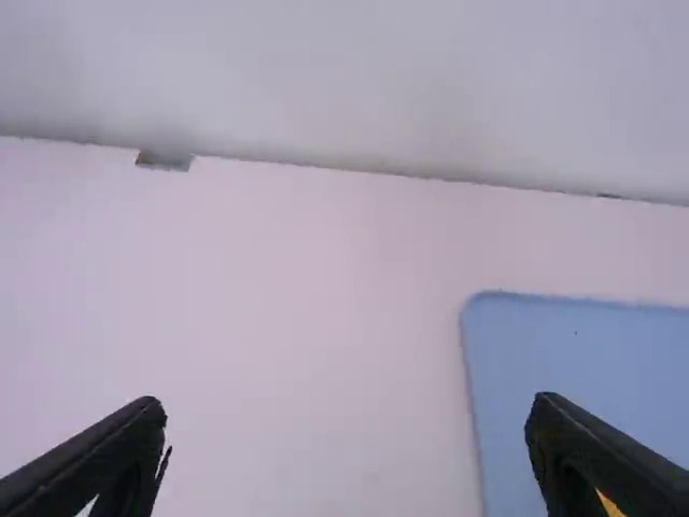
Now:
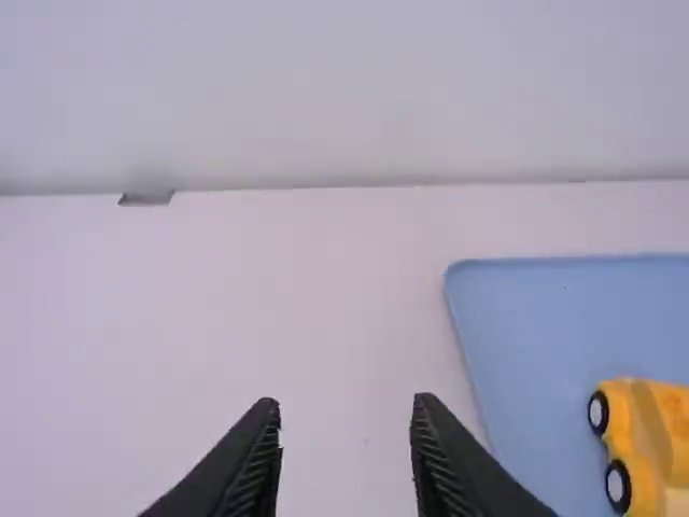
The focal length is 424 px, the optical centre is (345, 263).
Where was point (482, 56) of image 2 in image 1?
[549, 62]
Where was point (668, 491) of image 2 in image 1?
out of view
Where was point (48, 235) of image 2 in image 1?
[64, 198]
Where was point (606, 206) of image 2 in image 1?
[633, 234]
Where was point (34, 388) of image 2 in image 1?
[67, 385]
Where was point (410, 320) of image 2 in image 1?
[426, 350]
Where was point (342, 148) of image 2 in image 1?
[377, 133]
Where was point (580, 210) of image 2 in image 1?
[607, 236]
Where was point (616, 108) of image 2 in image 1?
[674, 132]
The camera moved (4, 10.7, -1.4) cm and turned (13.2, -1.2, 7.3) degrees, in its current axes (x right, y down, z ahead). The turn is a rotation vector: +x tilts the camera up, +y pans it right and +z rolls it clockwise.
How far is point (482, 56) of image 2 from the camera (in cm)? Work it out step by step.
In image 1: (549, 62)
Lens distortion: small
With the camera's turn undone = (549, 62) rotated by (-13.2, 1.2, -7.3) degrees = (523, 148)
Disparity in y = 148 - 56 = 92 px
Pixels from centre = 148 - 263 = -115 px
Depth = (focal length · move down - pixels from centre · move ahead) / disparity = (424 · 10.7 - (-115) · (-1.4)) / 92 = (4536.8 - 161) / 92 = 4375.8 / 92 = 47.6 cm
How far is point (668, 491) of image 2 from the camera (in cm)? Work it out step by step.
In image 1: out of view, so can't triangulate
Depth by eye ≈ 22.2 cm
